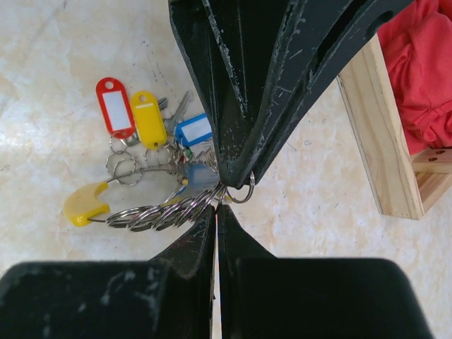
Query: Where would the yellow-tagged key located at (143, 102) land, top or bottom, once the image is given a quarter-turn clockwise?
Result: top
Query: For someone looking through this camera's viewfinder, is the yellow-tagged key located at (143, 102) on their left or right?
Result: left
